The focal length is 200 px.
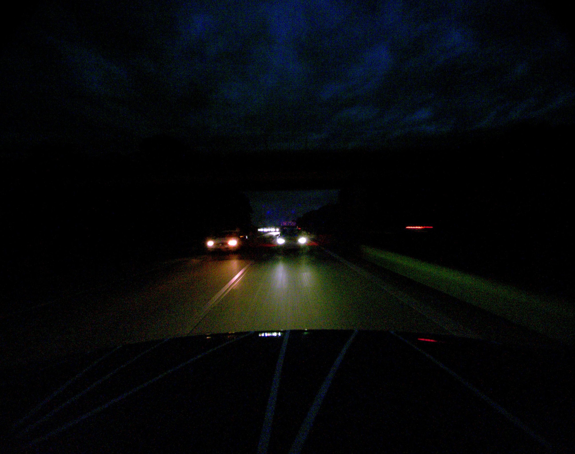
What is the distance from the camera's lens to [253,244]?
19743 mm

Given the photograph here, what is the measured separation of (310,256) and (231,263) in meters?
4.04

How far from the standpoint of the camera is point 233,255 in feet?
41.0

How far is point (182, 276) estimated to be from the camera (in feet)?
23.6

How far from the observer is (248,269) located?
8.08 metres

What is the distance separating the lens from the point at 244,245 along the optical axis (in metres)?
15.2

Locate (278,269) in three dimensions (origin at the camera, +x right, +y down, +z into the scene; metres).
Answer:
(-0.41, 1.61, 8.21)

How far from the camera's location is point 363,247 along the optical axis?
9.22 m

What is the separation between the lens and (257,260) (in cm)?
1019

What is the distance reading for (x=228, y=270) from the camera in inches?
316

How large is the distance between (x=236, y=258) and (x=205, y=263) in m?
1.77

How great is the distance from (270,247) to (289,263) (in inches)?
287

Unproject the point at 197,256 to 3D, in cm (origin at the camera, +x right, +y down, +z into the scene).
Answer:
(-567, 168, 1263)

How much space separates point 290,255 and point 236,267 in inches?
138

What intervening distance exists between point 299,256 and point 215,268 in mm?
4499

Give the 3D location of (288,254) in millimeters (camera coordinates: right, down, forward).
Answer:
(-19, 1441, 11710)

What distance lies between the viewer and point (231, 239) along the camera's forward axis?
528 inches

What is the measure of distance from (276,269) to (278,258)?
8.69 ft
